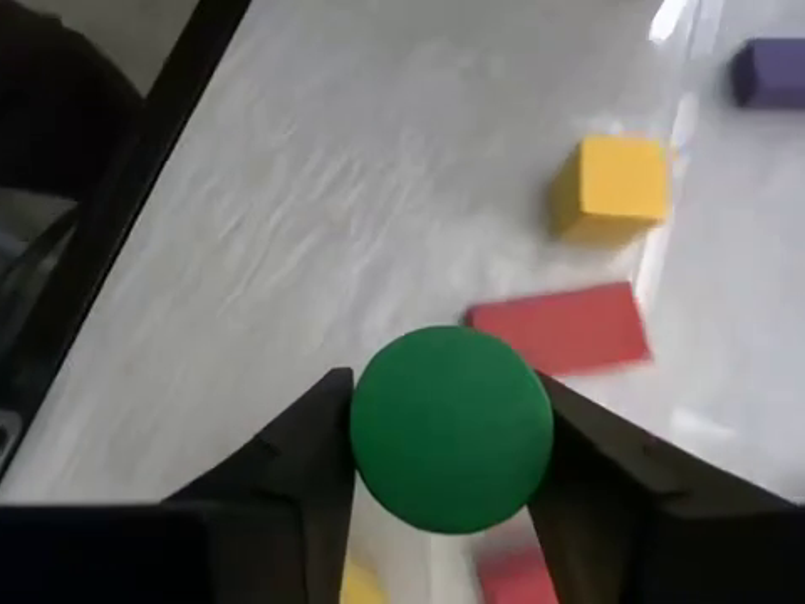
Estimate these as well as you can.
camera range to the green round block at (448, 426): 7.6 cm.
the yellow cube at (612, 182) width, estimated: 4.3 cm.
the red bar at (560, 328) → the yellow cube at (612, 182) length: 5.4 cm.
